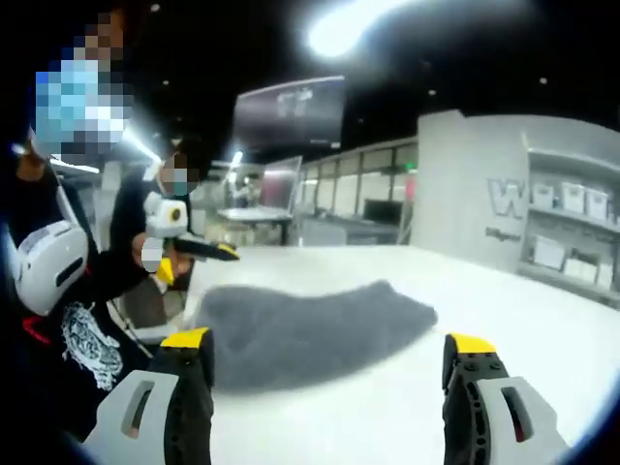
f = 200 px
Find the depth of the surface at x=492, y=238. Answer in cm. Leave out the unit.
190.9

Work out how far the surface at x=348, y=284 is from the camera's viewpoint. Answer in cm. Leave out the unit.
50.0

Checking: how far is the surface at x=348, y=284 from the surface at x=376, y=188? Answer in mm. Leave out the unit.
4168

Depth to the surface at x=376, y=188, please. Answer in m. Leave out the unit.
4.309

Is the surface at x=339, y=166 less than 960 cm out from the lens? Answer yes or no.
yes

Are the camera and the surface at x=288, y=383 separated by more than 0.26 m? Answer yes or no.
no

